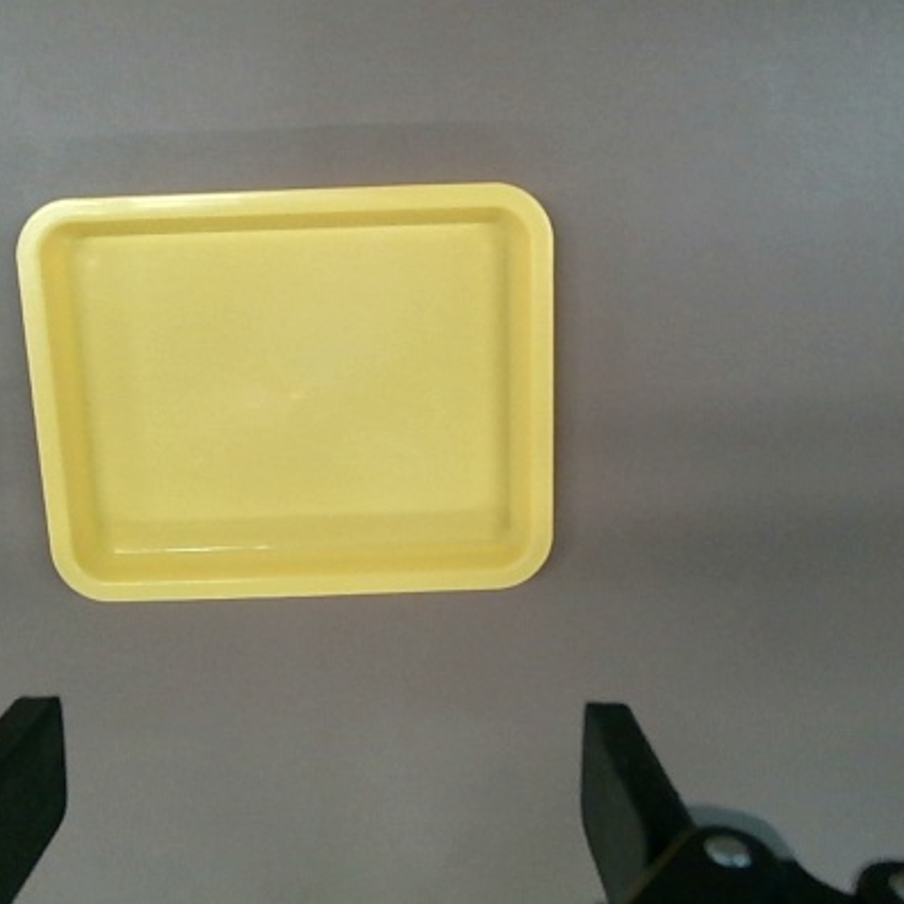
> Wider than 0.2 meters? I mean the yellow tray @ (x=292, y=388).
Yes.
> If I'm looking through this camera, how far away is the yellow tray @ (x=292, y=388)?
59.1 centimeters.
